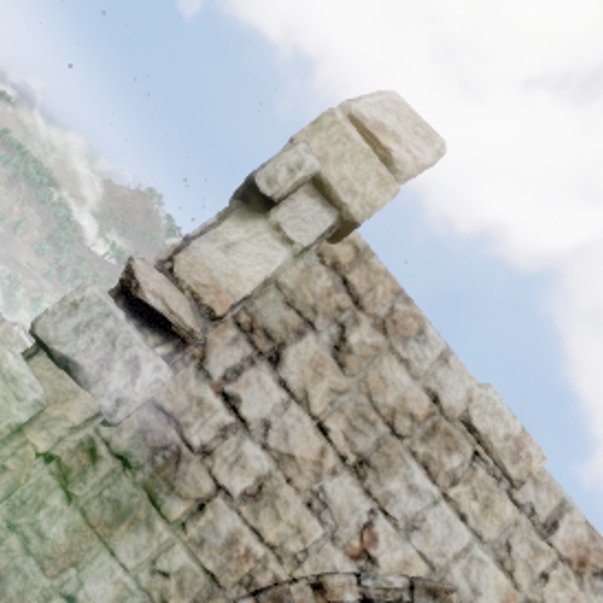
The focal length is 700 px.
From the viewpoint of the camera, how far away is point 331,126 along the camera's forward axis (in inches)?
149

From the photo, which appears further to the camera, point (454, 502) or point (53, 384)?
point (454, 502)

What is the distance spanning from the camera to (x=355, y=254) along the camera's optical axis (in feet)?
17.9

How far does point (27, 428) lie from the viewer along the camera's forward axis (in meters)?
2.76

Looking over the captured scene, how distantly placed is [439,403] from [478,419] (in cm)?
32

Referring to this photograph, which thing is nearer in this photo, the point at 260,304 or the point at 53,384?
the point at 53,384

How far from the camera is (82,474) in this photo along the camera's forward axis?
459cm

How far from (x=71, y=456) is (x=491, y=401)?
124 inches

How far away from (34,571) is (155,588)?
810 millimetres

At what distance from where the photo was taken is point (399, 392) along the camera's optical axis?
5389 millimetres

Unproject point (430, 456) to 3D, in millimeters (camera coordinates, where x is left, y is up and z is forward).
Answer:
(-917, -1157, 5378)

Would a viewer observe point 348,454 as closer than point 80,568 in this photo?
No

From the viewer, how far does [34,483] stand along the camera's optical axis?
4.48 meters

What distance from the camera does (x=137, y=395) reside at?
2.97 metres

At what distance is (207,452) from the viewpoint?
488cm

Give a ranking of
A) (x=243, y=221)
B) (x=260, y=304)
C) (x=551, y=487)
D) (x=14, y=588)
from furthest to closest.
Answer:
(x=551, y=487) > (x=260, y=304) > (x=14, y=588) > (x=243, y=221)

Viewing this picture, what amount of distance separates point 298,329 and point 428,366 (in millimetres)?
1045

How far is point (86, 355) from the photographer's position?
9.58 ft

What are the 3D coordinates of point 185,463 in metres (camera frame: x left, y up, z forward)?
(0.82, -1.13, 4.81)

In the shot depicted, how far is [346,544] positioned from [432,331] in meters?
1.71

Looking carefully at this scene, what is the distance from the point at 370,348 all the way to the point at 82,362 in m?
2.85

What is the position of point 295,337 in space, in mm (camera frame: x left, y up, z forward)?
(64, -277, 5211)

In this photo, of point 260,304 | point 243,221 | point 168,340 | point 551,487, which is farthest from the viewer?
point 551,487
